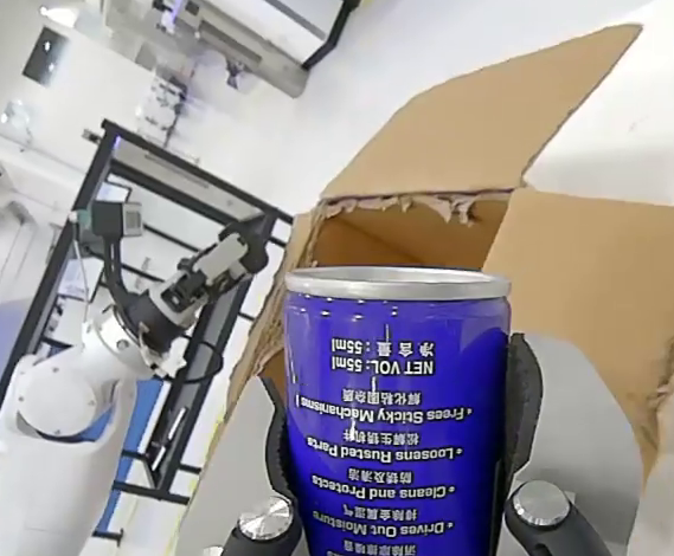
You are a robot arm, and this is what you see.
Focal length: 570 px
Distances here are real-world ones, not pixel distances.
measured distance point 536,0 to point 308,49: 311.3 cm.
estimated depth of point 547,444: 8.7 cm.
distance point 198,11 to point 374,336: 556.9 cm.
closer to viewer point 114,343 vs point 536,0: Point 114,343.
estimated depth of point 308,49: 511.7 cm.
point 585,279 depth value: 22.7 cm.
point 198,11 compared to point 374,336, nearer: Point 374,336.
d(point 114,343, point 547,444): 54.7 cm.
